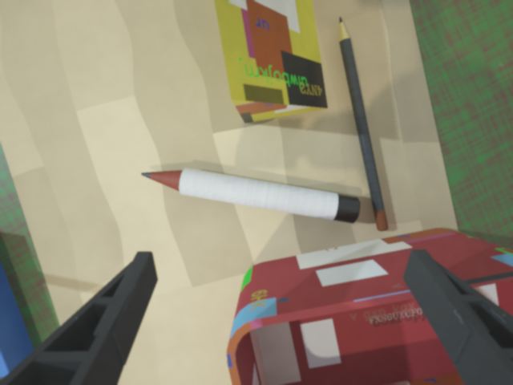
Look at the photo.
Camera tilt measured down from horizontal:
84 degrees
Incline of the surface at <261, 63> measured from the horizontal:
53 degrees
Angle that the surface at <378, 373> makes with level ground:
0 degrees
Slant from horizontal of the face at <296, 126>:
0 degrees
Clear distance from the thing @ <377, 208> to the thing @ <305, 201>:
1.0 cm
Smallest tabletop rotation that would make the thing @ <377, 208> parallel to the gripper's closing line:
77 degrees
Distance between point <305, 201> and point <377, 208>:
4.9 cm
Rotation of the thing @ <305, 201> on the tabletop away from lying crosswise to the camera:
9 degrees
